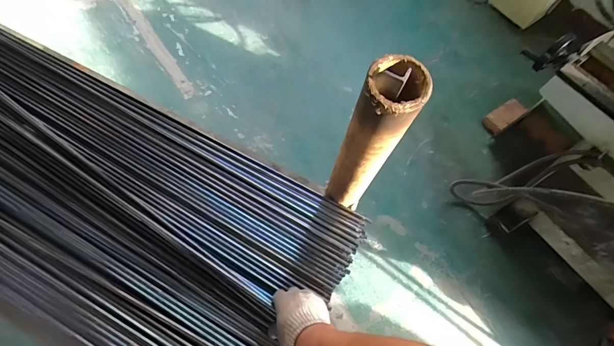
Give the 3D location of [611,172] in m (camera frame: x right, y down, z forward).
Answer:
(1.051, -0.003, 1.150)

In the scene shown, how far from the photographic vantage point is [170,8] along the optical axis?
199.3 centimetres

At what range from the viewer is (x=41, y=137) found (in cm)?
82.5

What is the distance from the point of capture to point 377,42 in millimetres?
2011

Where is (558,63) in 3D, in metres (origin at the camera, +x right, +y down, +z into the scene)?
(0.954, -0.416, 1.267)

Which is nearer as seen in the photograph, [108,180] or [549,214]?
[108,180]

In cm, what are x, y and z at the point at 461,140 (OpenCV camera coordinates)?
(80.3, -16.8, 173.0)

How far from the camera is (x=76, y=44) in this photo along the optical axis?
1814 mm

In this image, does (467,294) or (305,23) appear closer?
(467,294)

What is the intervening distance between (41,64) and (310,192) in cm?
84.6

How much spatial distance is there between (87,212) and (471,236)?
1437 mm

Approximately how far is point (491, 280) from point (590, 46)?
1.004m

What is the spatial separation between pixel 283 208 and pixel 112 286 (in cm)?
41.0

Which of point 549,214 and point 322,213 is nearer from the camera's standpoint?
point 322,213

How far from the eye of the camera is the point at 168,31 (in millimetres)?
1907

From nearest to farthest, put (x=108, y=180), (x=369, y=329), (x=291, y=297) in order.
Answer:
(x=291, y=297), (x=108, y=180), (x=369, y=329)

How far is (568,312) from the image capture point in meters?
1.349

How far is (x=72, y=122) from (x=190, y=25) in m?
1.299

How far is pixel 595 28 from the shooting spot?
2038 mm

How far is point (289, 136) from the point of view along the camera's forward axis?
1.641 metres

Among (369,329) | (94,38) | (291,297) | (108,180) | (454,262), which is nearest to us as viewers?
(291,297)

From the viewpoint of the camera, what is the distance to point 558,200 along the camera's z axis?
4.267ft

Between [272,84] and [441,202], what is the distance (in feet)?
3.409
